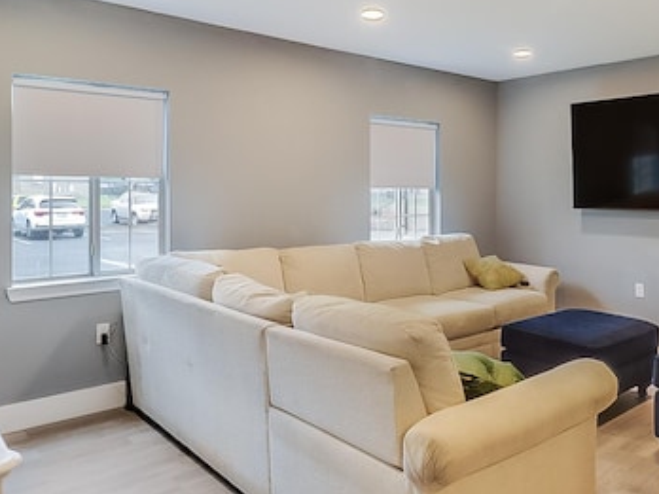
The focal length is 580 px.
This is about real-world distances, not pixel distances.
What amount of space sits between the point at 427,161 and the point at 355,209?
1.03 meters

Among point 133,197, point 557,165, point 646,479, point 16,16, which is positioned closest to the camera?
point 646,479

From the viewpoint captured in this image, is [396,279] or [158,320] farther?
[396,279]

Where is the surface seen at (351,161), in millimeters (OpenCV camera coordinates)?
(196, -720, 4839)

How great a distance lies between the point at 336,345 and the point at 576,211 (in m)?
4.10

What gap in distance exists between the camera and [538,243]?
18.6 ft

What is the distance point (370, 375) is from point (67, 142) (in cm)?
261

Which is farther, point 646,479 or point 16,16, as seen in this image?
point 16,16

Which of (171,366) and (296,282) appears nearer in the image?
(171,366)

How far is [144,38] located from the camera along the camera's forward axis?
3734 mm

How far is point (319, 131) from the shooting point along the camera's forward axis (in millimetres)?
4633

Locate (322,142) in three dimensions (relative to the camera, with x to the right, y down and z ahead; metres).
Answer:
(-0.04, -0.84, 4.66)

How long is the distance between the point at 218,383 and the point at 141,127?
1.90m

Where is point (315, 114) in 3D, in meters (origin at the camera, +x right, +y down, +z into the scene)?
(-0.10, -1.06, 4.59)

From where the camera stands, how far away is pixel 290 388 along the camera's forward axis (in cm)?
218

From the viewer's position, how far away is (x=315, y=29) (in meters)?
4.04

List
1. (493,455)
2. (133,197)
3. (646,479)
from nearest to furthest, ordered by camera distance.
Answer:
(493,455) < (646,479) < (133,197)

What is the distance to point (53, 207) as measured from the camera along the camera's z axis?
3646mm

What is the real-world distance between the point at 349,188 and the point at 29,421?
2.71m

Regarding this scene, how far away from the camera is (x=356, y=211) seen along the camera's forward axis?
16.1 feet

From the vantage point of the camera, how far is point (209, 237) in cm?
409

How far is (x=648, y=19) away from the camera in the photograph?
143 inches

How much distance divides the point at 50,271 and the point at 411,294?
100 inches
